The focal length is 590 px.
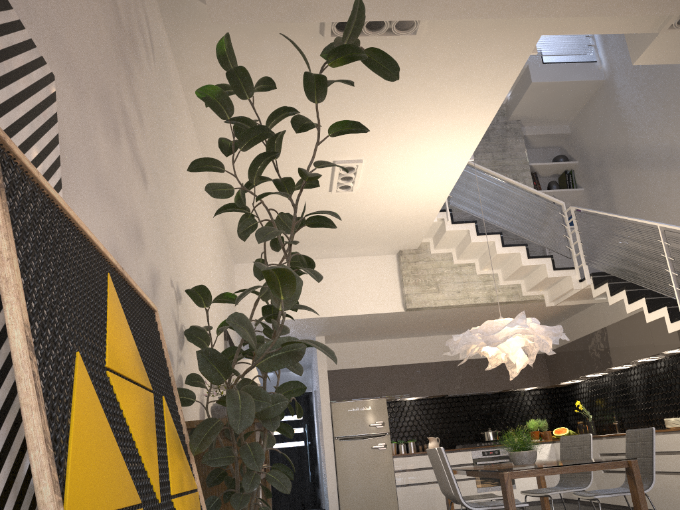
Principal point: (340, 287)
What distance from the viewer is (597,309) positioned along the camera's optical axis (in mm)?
8508

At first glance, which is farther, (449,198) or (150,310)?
(449,198)

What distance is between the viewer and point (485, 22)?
3854 mm

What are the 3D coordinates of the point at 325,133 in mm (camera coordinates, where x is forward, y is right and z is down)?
(4987, -121, -1302)

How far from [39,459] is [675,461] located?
6623 millimetres

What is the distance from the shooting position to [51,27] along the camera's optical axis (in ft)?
5.59

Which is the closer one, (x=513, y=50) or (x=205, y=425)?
(x=205, y=425)

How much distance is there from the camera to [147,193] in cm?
283

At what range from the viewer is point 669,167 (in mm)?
6767

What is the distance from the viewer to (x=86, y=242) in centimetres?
170

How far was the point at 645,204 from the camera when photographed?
7.25 m

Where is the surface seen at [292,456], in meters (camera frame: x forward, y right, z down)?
(11.86, -0.96, 3.41)

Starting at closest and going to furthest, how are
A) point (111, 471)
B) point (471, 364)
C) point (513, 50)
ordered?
point (111, 471)
point (513, 50)
point (471, 364)

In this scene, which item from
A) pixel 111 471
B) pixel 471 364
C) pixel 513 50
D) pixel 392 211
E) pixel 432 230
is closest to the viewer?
pixel 111 471

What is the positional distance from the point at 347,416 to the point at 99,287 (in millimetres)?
7243

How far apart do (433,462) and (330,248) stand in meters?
3.28

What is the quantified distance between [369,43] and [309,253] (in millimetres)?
4081

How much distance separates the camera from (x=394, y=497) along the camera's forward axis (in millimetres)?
8369

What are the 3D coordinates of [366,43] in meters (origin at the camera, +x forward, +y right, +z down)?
(3.94, 0.18, -1.64)

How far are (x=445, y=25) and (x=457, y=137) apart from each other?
1.49 meters

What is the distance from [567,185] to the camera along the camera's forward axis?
8.87 meters

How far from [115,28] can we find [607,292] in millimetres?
5838
